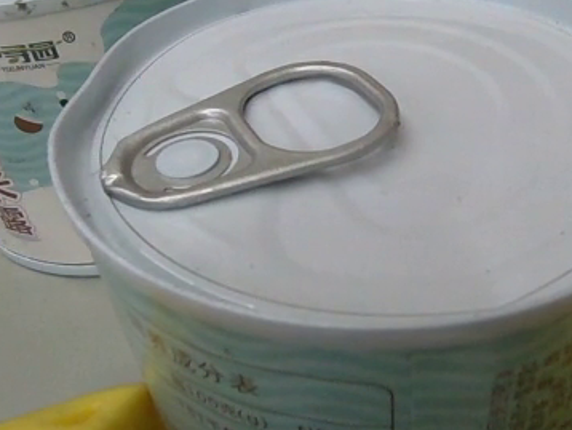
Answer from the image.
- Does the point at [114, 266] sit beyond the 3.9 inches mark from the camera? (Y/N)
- N
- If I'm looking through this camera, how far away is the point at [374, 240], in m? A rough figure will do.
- 0.06 meters
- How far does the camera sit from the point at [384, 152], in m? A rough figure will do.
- 0.07 meters
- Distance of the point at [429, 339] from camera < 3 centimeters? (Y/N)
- N
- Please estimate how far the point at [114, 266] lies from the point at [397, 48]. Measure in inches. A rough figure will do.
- 2 inches
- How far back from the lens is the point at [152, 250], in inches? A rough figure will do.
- 2 inches
